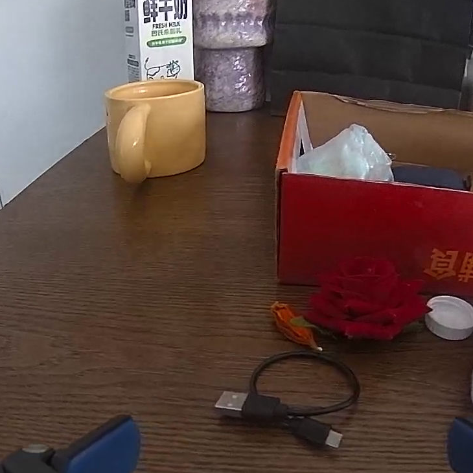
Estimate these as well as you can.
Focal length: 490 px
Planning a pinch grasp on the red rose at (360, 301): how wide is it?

Around 5.4 centimeters.

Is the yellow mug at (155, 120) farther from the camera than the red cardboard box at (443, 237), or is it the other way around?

The yellow mug.

